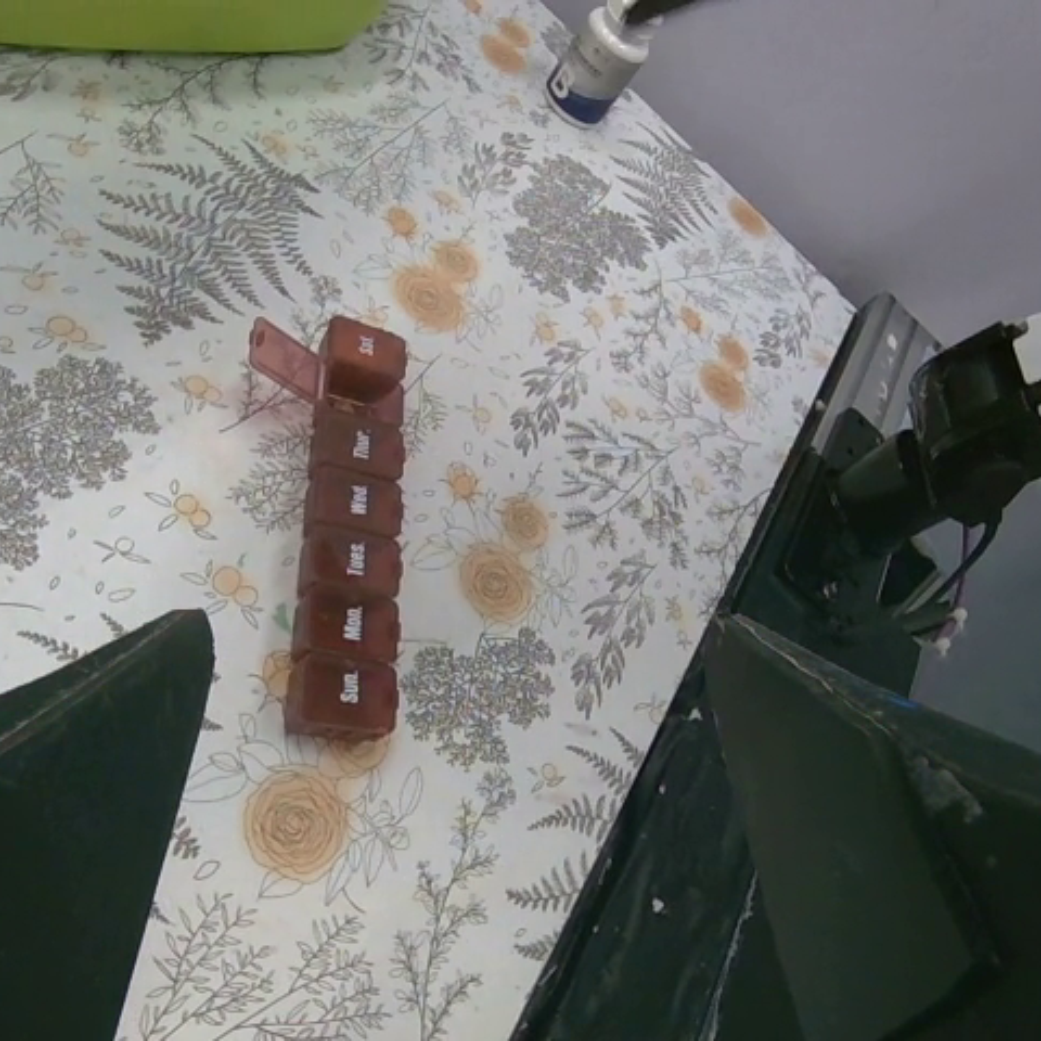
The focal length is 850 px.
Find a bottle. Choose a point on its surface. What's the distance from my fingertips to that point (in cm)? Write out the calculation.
Where the fingertips would meet: at (458, 631), depth ≈ 14.9 cm
Bottle: at (606, 53), depth ≈ 58.9 cm
Ahead = object depth - fingertip depth = 58.9 - 14.9 = 44.0 cm
Right of the fingertips ≈ 9.9 cm
Down from the fingertips ≈ -35.0 cm
Straight-line distance = √(ahead² + right² + down²) = √(44.0² + 9.9² + (-35.0)²) = 57.1 cm
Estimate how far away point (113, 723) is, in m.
0.110
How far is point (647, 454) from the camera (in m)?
0.504
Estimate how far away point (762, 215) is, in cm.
71.9
